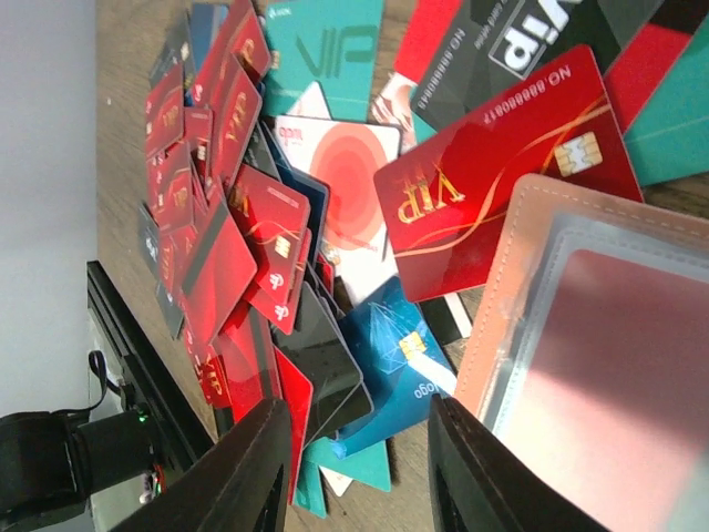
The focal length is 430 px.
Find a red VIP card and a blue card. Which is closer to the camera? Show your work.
Red VIP card: at (550, 126), depth ≈ 12.0 cm
Blue card: at (400, 357), depth ≈ 17.3 cm
Compare the depths: 12.0 < 17.3
Answer: red VIP card
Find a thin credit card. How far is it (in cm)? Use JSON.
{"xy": [495, 43], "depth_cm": 13.0}
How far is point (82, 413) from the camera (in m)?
0.41
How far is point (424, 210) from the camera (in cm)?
15.6
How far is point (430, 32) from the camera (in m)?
0.15
